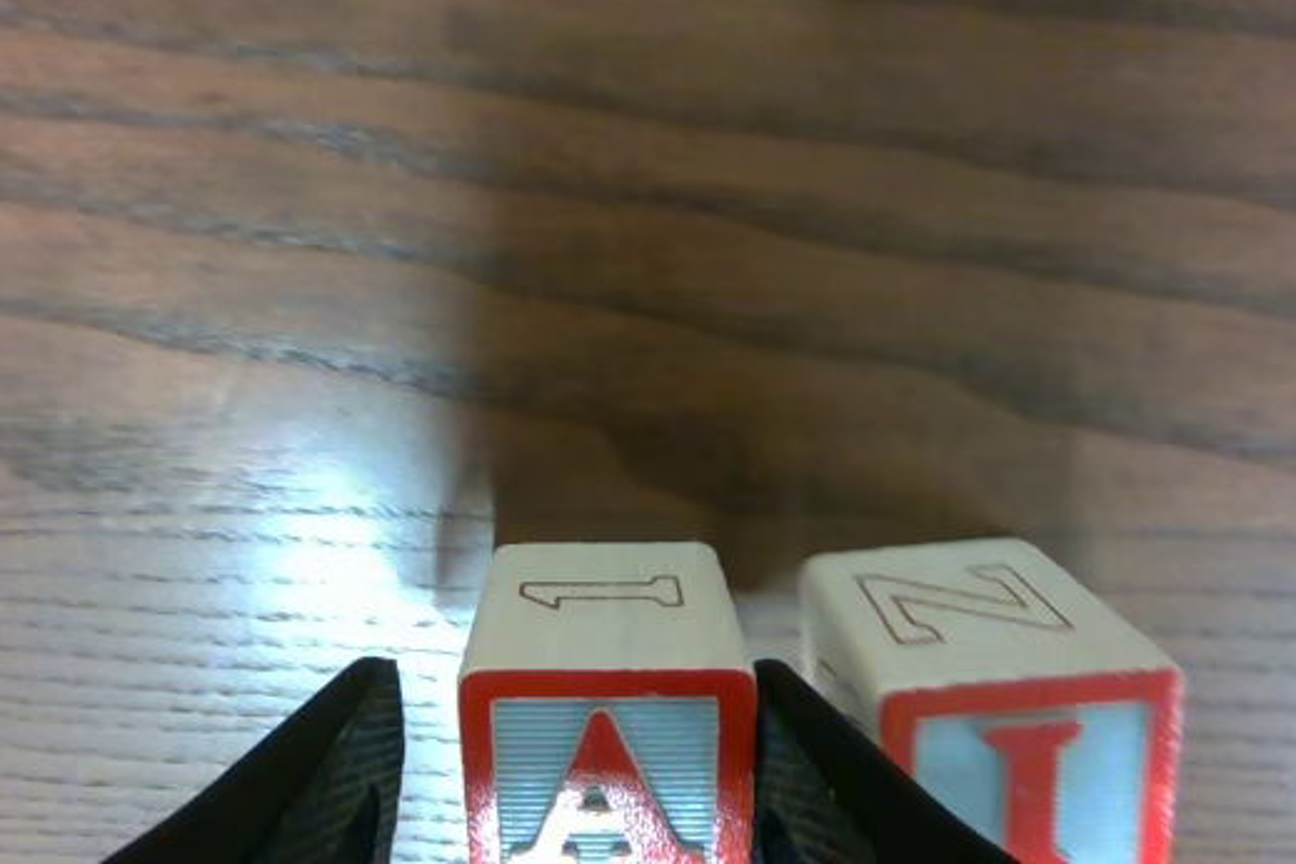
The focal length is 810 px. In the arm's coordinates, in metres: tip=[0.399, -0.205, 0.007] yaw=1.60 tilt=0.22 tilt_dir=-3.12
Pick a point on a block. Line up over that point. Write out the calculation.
Block: at (610, 680)
Where the gripper would land: (555, 702)
Error right in the image ~ 0.006 m
Error up in the image ~ 0.011 m
Image right, in the arm's axes = (cos(yaw), sin(yaw)) = (cos(1.60), sin(1.60)) = (-0.029, 1.000)
Image up, in the arm's axes = (-sin(yaw), cos(yaw)) = (-1.000, -0.029)
Move = error right * image right + error up * image up = 0.006 * (-0.029, 1.000) + 0.011 * (-1.000, -0.029) = (-0.011, 0.006) m
Goal = tip + move = (0.399, -0.205) + (-0.011, 0.006) = (0.388, -0.199) m
Length of the move = sqrt((-0.011)**2 + 0.006**2) = 0.013 m
Lined up to begin with (within 0.02 m)? 0.013 < 0.02, so yes
